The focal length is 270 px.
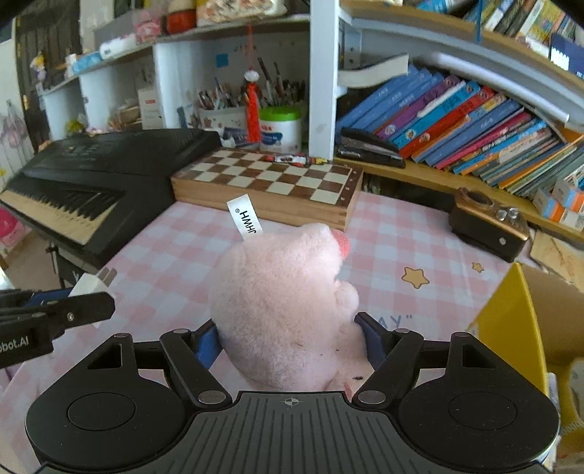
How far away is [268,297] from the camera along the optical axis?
0.10 meters

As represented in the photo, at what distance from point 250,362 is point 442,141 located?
514 millimetres

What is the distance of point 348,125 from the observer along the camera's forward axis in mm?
481

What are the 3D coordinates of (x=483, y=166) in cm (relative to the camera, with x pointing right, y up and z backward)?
(37.7, 17.0, -42.8)

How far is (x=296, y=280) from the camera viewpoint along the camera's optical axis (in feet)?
0.33

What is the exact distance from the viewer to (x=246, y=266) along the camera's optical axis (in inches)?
3.98

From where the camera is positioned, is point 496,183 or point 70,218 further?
point 496,183

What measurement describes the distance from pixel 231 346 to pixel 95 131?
0.92 meters

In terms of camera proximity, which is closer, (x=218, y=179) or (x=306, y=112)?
(x=218, y=179)

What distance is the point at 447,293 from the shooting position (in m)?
0.29

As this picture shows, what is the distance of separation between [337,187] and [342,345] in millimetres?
301

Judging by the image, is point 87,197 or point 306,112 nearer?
point 87,197

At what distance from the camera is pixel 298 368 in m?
0.09

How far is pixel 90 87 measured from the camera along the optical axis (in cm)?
59.5

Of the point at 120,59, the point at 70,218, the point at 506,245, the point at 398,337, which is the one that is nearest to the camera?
the point at 398,337

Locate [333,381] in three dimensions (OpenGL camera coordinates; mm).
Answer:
(15, -51, -98)

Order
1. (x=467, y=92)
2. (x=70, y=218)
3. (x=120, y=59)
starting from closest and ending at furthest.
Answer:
(x=467, y=92) < (x=70, y=218) < (x=120, y=59)

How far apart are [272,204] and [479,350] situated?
1.058 ft

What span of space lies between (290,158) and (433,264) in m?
0.28

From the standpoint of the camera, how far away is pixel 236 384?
210mm

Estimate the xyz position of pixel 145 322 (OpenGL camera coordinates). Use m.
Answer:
(-0.157, -0.074, -0.252)

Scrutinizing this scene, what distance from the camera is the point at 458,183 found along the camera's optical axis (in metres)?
0.43

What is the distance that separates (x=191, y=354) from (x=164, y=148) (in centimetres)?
53.7
